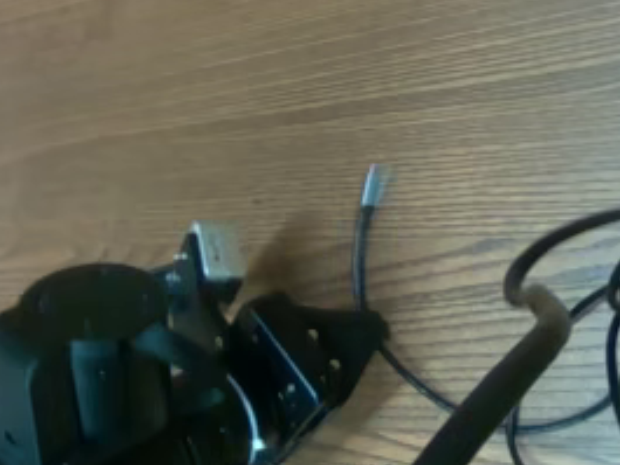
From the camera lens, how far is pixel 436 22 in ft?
1.560

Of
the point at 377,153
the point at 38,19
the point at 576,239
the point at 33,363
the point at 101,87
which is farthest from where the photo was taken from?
the point at 38,19

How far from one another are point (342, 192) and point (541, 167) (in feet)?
0.443

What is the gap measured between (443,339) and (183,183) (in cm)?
24.2

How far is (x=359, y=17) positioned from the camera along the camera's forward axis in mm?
509

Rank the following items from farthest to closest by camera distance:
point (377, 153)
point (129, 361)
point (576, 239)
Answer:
point (377, 153) > point (576, 239) > point (129, 361)

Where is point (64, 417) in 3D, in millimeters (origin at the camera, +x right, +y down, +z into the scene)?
(-92, 70, 296)

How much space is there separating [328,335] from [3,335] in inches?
7.78

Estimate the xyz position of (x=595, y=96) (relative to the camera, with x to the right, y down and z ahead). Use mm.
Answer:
(160, -76, 413)

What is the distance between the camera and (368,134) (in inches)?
19.54

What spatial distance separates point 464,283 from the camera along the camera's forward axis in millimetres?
448

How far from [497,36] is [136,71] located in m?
0.304

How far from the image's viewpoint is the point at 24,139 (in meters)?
0.700

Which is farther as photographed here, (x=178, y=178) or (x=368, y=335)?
(x=178, y=178)

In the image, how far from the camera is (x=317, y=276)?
1.669 feet

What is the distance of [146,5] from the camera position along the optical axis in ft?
2.059

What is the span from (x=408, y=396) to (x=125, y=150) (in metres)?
0.312

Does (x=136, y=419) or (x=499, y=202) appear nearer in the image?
(x=136, y=419)

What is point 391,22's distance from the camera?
49.4cm

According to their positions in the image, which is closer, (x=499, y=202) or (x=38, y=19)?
(x=499, y=202)

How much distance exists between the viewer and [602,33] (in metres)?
0.414

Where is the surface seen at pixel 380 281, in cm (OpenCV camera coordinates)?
(4.6, 3.1, 48.1)

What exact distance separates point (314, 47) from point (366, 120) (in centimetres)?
6.9
